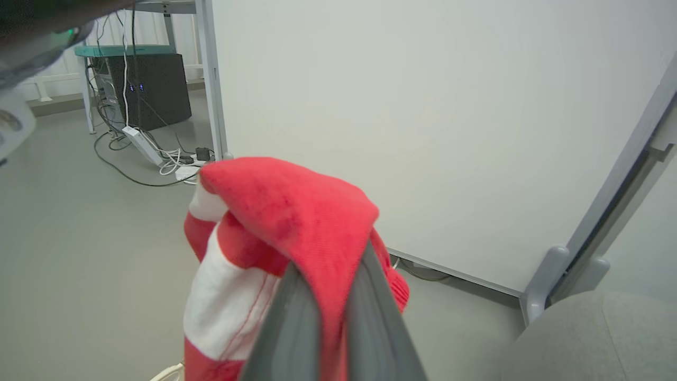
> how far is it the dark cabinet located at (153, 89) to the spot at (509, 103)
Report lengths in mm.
2062mm.
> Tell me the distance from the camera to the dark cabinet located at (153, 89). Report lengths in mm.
1719mm.
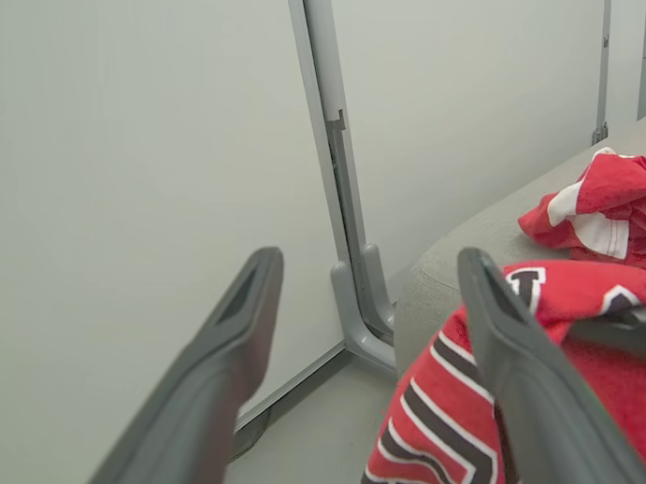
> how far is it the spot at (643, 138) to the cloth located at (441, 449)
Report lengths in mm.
881mm.
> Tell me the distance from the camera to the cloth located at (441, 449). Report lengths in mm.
119mm.
